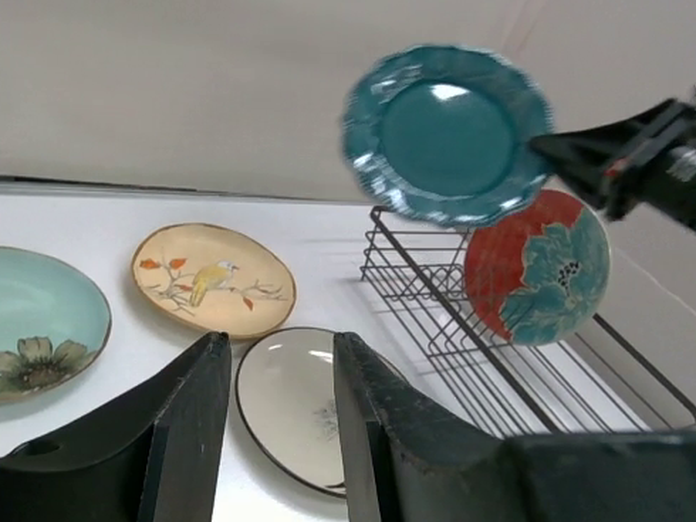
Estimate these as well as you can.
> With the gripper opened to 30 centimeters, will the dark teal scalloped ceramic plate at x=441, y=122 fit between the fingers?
Yes.
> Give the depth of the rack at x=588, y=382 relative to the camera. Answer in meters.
0.812 meters.
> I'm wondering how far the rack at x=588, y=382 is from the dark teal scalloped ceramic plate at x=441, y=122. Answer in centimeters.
50.2 centimeters.
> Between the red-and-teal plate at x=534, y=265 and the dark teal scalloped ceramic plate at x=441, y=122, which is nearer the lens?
The dark teal scalloped ceramic plate.
